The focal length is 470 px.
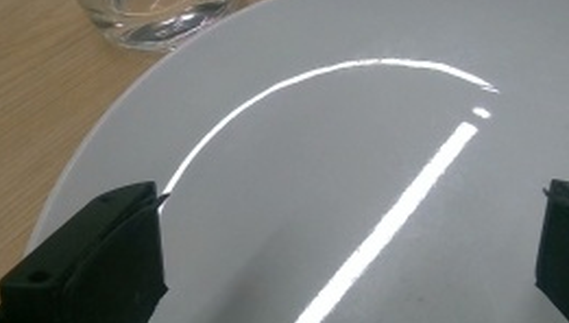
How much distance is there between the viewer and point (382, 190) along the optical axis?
0.14 metres

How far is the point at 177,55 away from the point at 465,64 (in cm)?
9.3

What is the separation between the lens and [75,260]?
66mm

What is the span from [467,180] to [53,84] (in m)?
0.16

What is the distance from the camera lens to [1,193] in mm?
165

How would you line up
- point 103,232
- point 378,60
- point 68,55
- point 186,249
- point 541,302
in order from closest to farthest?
point 103,232, point 541,302, point 186,249, point 378,60, point 68,55

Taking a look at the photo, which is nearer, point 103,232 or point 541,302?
point 103,232

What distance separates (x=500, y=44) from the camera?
5.89 inches

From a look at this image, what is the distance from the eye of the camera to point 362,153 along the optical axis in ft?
0.47

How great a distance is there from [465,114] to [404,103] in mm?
19

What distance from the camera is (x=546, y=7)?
0.14 meters

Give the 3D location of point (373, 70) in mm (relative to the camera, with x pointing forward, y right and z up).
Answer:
(158, 30, 30)

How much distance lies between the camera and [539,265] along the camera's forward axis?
0.09 m

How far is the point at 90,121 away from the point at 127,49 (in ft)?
0.11

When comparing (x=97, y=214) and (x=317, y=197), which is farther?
(x=317, y=197)

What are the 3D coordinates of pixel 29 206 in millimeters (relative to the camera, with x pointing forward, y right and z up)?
(161, -86, -15)

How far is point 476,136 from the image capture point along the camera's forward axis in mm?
141

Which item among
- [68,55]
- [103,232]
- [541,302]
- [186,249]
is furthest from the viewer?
[68,55]

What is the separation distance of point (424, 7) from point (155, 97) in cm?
9.2

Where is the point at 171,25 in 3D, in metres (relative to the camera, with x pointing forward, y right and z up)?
(0.183, -0.043, 0.052)

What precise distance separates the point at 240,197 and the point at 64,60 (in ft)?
0.36

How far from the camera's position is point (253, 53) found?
0.520 feet

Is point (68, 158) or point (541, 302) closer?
point (541, 302)
